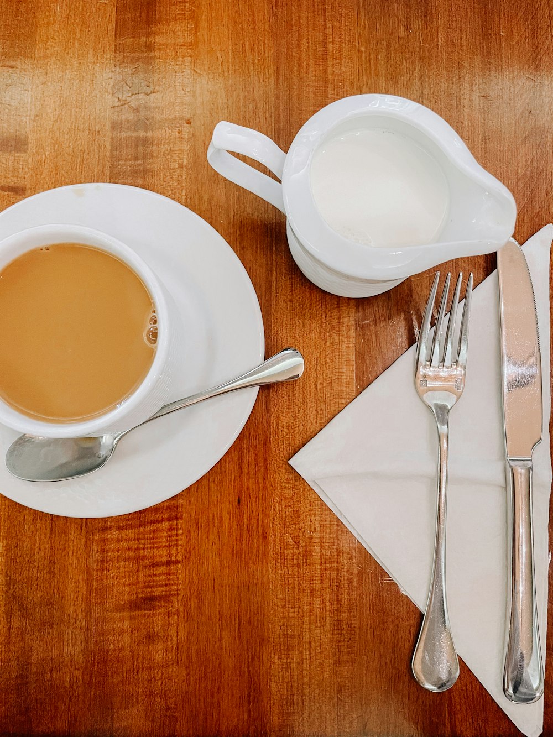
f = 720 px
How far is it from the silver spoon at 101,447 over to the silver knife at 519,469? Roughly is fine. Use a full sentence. As the crow flies, the silver spoon at 101,447 to the silver knife at 519,469 is 186 millimeters.
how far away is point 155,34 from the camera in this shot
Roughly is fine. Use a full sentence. Along the camera's viewing axis, point 155,34 is 347 millimeters out.
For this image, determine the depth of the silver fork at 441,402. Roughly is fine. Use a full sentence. The depth of the silver fork at 441,402 is 331 millimeters.
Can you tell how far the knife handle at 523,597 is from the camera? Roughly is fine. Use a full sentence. Seen from the camera, the knife handle at 523,597 lies at a depth of 322 millimeters.
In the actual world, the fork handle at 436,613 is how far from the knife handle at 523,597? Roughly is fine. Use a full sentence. Going straight from the fork handle at 436,613 to the knife handle at 523,597 covers 39 millimeters.
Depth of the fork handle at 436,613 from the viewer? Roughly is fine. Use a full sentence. In camera coordinates, the fork handle at 436,613 has a depth of 323 millimeters.
